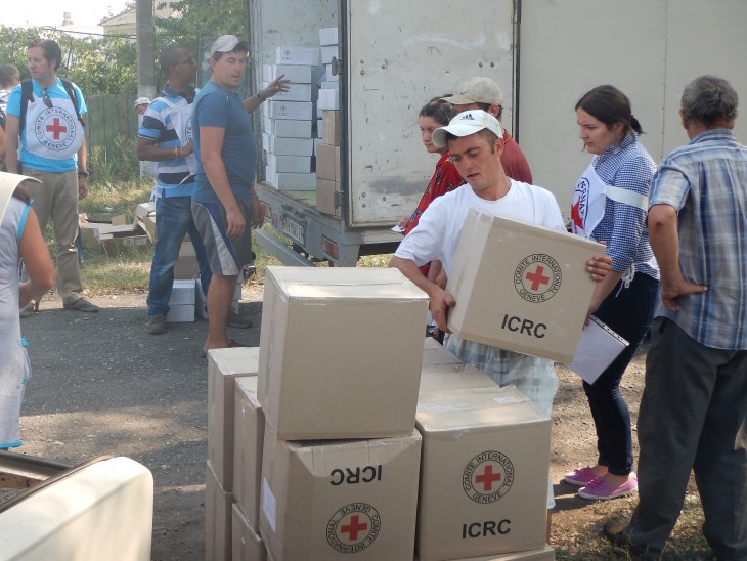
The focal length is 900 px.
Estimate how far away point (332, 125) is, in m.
5.67
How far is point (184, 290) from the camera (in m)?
6.96
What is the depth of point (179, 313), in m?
6.99
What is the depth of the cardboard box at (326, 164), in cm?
564.8
